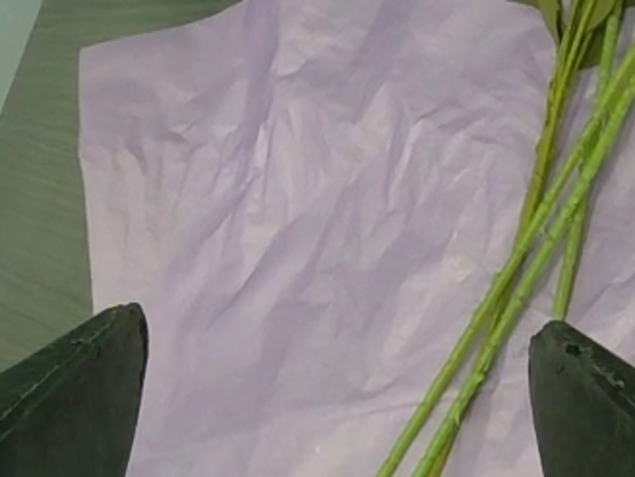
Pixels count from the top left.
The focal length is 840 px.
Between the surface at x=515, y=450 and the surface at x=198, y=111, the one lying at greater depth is the surface at x=198, y=111.
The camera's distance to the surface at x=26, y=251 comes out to 651 mm.
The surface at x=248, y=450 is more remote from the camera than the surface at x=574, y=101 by 77 mm.
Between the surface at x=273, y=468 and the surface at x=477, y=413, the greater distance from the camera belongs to the surface at x=273, y=468.
